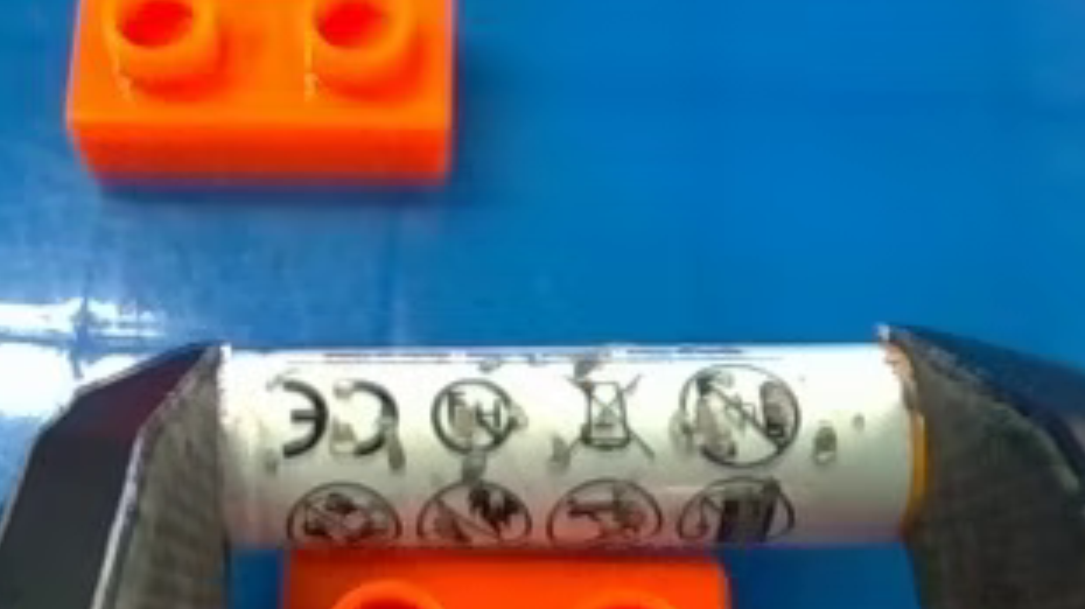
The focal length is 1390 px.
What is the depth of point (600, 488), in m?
0.099
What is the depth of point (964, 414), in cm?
9.0
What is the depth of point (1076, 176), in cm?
12.7
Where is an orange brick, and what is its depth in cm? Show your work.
Location: (215, 71)
Opposite edges: (71, 73), (453, 73)
Apparent span = 453 - 71 = 382 px
Real span ≈ 3.4 cm
Depth = focal length · real span / apparent span = 1390 · 3.4 / 382 = 12.4 cm
